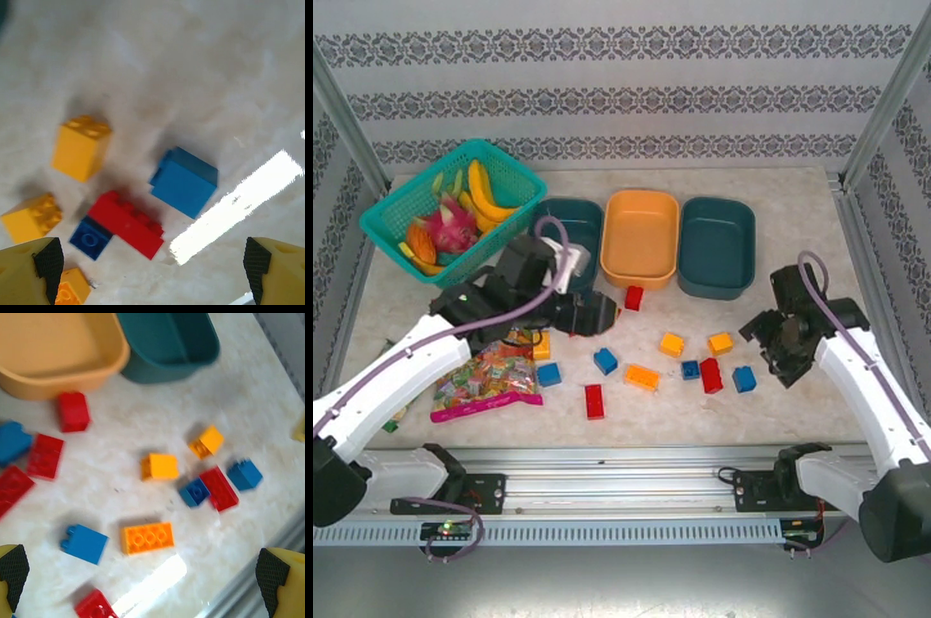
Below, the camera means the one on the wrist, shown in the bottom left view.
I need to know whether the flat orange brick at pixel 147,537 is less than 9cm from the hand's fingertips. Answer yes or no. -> no
